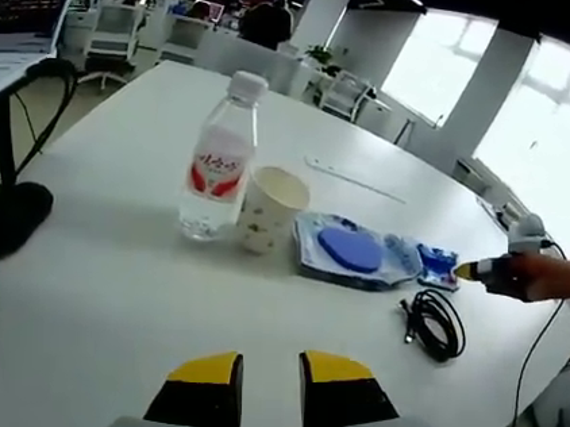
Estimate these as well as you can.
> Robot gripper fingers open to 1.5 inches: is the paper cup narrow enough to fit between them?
no
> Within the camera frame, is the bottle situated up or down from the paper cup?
up
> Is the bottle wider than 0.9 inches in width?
yes
